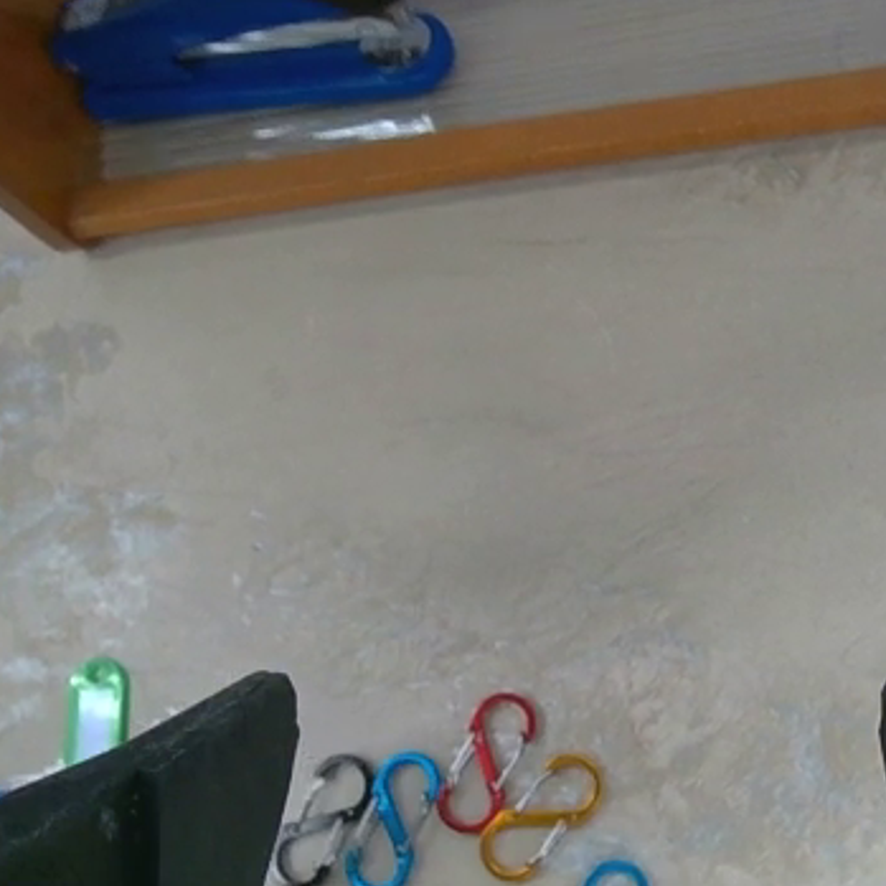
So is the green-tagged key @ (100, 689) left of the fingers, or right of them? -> left
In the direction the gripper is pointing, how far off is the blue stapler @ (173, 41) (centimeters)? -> approximately 31.2 cm
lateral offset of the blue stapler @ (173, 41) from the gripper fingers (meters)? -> 0.157 m to the left
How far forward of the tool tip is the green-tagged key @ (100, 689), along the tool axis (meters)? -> approximately 0.123 m
